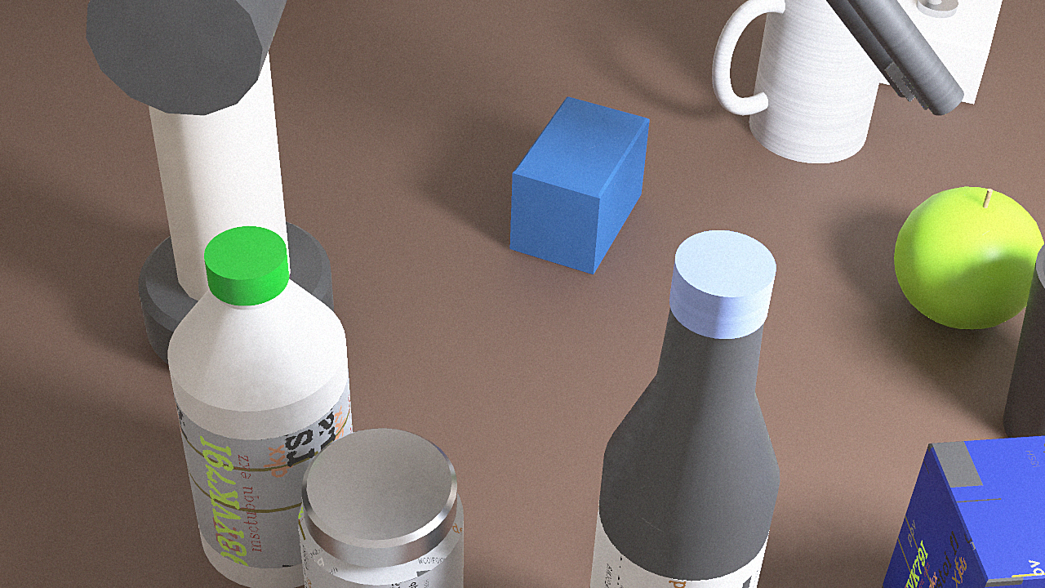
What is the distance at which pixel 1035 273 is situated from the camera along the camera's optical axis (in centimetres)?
64.7

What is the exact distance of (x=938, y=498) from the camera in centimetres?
53.5

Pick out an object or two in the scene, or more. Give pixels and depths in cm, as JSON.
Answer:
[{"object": "mug", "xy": [801, 81], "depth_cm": 82.4}, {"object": "jar", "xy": [381, 514], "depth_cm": 52.5}]

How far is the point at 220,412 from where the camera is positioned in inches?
21.85

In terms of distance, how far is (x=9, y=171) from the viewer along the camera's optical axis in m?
0.829

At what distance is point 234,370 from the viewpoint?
1.805 ft

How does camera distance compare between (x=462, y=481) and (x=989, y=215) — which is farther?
(x=989, y=215)

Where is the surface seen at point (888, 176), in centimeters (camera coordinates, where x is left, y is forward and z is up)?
(-21.0, 85.0, 6.7)

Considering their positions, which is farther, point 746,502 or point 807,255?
point 807,255

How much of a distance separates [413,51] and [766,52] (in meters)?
0.226

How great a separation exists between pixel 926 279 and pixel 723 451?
29.5 centimetres

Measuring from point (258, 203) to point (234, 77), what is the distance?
0.086m

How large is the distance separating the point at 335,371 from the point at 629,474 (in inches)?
5.44

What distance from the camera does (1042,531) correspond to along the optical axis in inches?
20.18

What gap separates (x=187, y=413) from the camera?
569 millimetres

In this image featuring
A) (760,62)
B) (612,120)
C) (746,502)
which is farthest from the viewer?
(760,62)

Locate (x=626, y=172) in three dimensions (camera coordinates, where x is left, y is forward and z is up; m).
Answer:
(-0.055, 0.781, 0.064)

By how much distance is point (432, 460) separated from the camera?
0.544m
